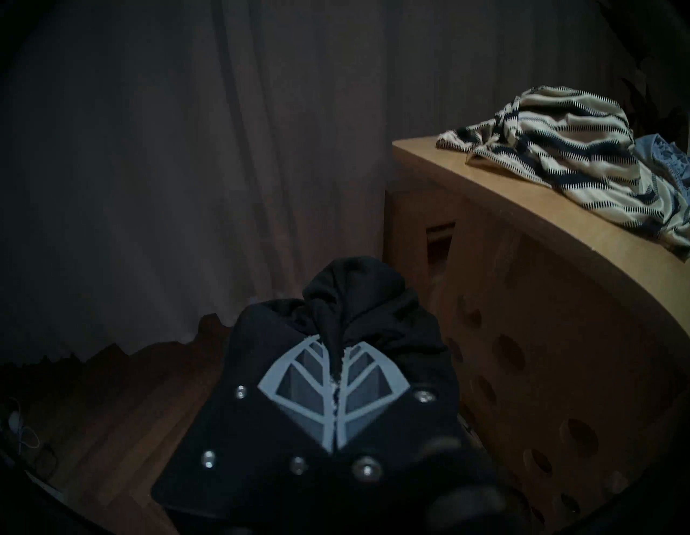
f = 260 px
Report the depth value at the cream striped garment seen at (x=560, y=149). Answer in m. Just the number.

0.199

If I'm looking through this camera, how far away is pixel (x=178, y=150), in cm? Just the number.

68.3

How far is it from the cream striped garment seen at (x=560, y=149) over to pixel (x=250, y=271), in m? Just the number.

0.954

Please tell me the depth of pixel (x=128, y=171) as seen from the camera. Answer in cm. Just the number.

66.0

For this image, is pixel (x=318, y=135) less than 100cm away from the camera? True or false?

True

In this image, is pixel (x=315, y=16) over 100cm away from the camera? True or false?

False

